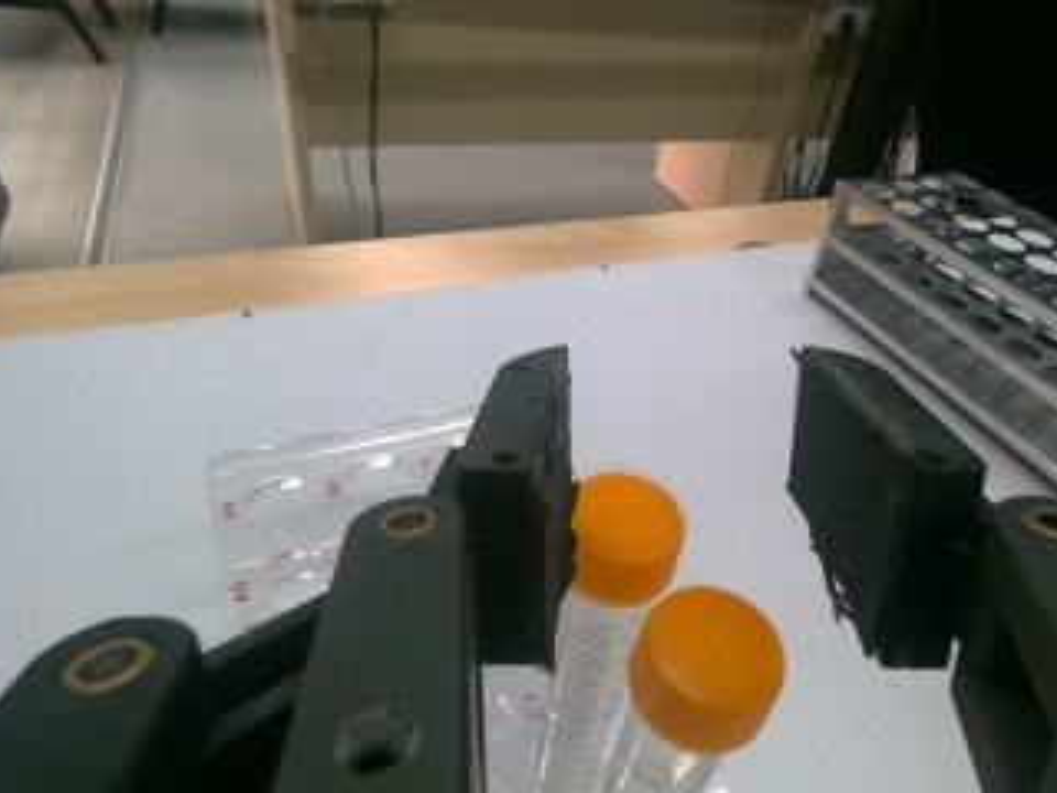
Prompt: From this photo, how wide is the orange cap at 705,655?
Response: 0.019 m

